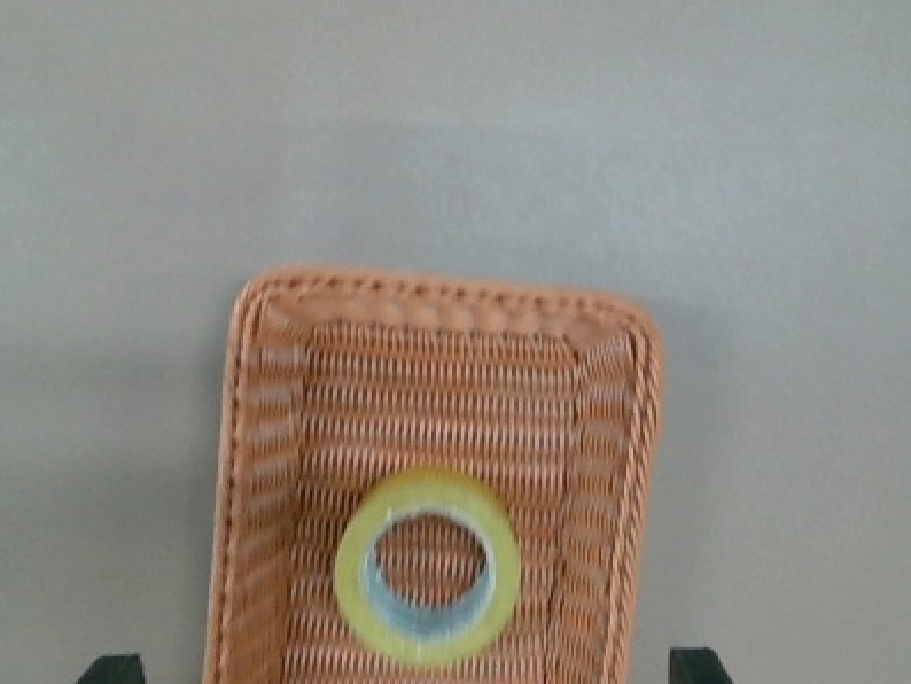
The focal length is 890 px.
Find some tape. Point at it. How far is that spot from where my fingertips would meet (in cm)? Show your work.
Where the fingertips would meet: pixel (408, 666), depth ≈ 16.4 cm
Tape: pixel (427, 643), depth ≈ 53.0 cm
Forward = object depth - fingertip depth = 53.0 - 16.4 = 36.6 cm
Right of the fingertips ≈ -1.3 cm
Down from the fingertips ≈ 12.0 cm
Total distance = √(forward² + right² + down²) = √(36.6² + (-1.3)² + 12.0²) = 38.5 cm
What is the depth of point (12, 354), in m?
0.54
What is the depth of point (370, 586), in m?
0.54
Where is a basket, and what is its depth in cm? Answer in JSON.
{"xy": [265, 547], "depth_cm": 52.7}
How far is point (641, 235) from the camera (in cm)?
54.1
